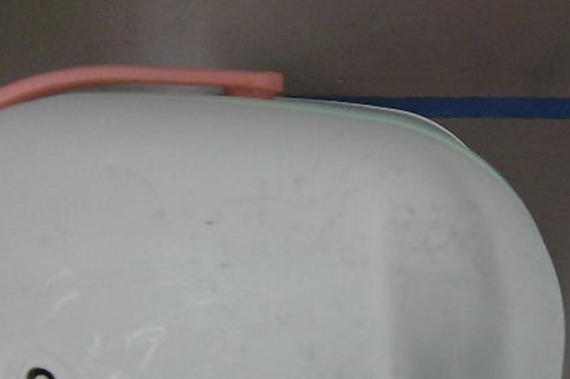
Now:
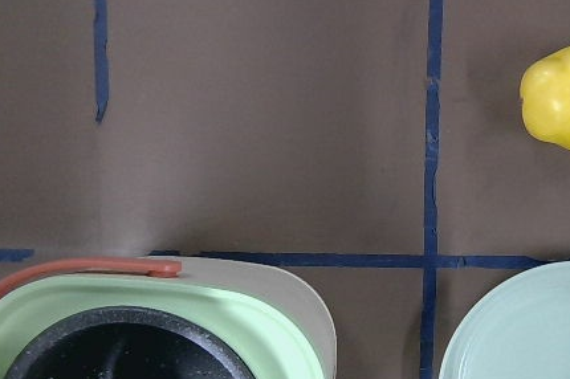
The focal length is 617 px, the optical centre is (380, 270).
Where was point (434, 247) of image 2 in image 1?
out of view
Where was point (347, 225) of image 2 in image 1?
[511, 52]
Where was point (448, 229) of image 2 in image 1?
out of view
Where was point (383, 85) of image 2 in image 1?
out of view
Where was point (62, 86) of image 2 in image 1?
out of view
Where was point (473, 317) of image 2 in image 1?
out of view
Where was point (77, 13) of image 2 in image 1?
out of view
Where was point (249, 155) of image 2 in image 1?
out of view
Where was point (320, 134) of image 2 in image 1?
out of view
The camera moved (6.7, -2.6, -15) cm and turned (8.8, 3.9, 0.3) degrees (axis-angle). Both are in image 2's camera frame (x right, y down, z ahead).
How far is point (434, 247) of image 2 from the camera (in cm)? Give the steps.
Match in image 1: out of view, so can't triangulate
Estimated depth ≈ 47.0 cm
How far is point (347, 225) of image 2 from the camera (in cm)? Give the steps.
Match in image 1: (511, 52)
Lens distortion: small
Without the rotation = (511, 52) rotated by (-8.8, -3.9, -0.3) degrees = (462, 155)
Disparity in x = 462 - 347 = 115 px
Pixels from centre = 462 - 380 = 82 px
Depth = (focal length · move right - pixels from centre · move ahead) / disparity = (617 · 6.7 - 82 · (-15)) / 115 = (4133.9 - (-1230)) / 115 = 5363.9 / 115 = 46.6 cm
